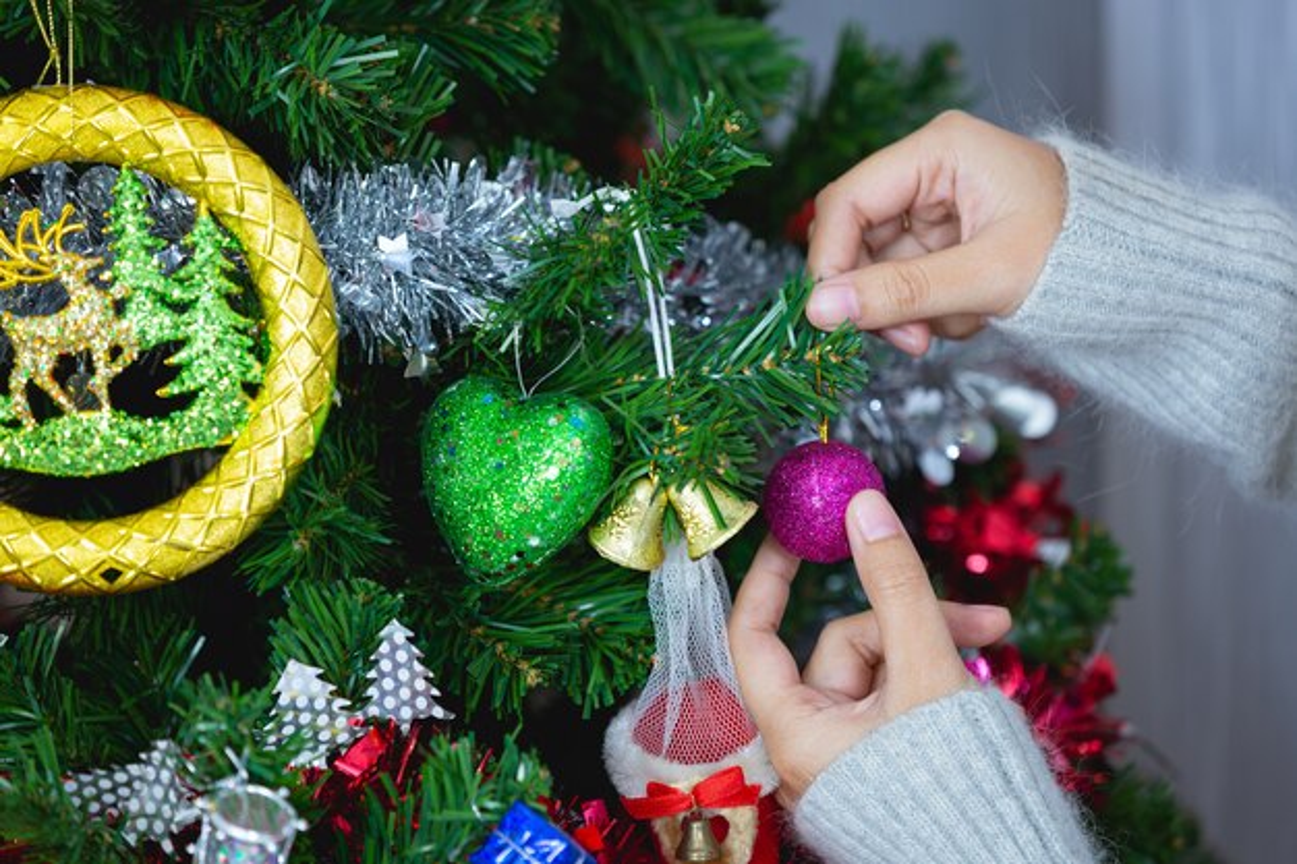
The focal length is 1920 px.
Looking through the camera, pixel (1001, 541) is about 854 millimetres away.
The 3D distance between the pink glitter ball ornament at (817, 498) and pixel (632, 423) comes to 65 millimetres.
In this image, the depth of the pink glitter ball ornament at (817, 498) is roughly 609 millimetres.
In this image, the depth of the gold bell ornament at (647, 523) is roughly 594 millimetres.
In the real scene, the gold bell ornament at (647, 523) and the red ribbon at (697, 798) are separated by 90 millimetres, point to point.
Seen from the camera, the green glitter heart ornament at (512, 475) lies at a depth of 578 millimetres.
